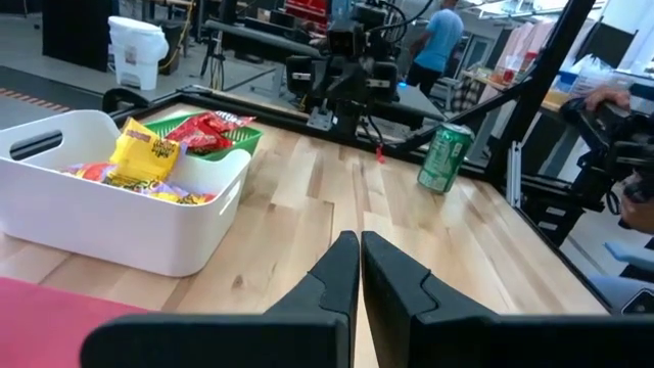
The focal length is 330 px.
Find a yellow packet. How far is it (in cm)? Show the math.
Pixel: (144, 157)
Edges: (131, 179), (155, 134)
Apparent size = √((155 − 131)² + (179 − 134)²) = 51 px
True size ≈ 5.3 cm
Depth = focal length × true size / apparent size = 330 × 5.3 / 51 = 34.3 cm
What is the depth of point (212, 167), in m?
0.379
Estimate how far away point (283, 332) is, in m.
0.035
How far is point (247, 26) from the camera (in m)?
1.247
